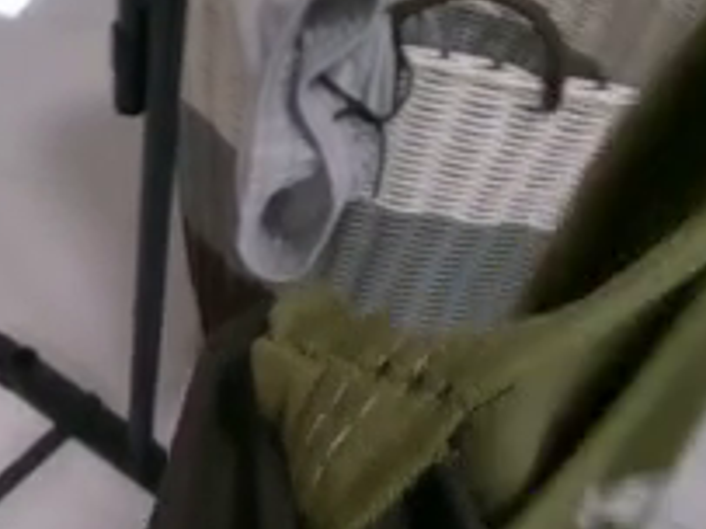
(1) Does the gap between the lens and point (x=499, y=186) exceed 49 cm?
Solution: yes
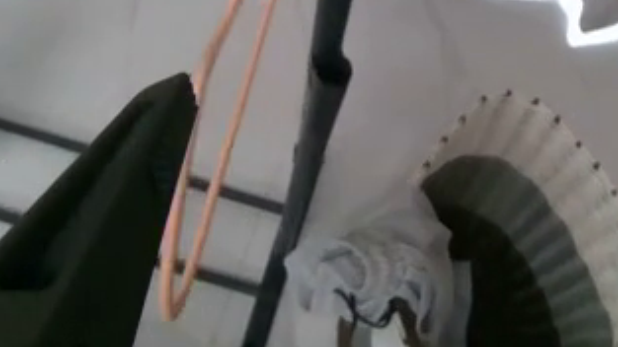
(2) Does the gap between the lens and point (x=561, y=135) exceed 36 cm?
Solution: yes
